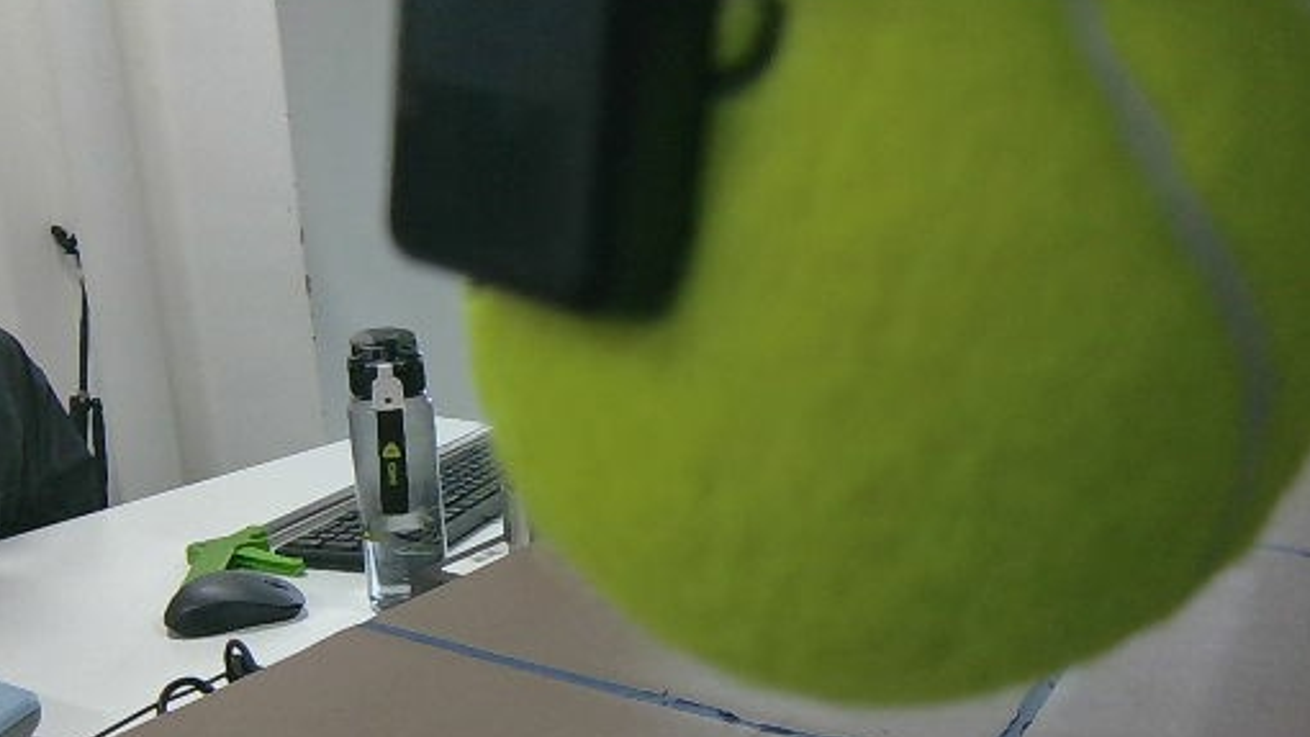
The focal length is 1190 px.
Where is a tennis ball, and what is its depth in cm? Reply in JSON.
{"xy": [997, 360], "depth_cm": 9.4}
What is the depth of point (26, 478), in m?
1.27
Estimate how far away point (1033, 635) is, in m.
0.11
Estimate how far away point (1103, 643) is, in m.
0.11
